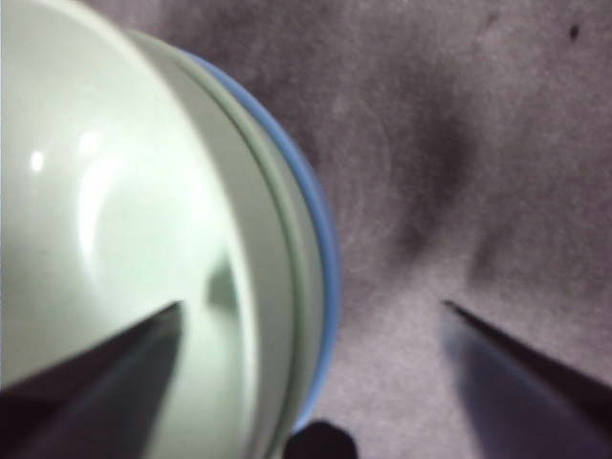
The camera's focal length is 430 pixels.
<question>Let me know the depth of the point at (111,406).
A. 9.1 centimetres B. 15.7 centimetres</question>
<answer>A</answer>
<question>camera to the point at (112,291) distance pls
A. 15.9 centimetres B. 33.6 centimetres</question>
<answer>A</answer>
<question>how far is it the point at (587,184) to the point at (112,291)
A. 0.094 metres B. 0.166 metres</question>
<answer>B</answer>
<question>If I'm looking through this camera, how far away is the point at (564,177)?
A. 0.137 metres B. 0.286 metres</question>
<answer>A</answer>
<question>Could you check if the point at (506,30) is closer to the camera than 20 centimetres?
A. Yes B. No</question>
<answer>A</answer>
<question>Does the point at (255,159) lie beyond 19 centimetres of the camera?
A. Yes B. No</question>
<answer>B</answer>
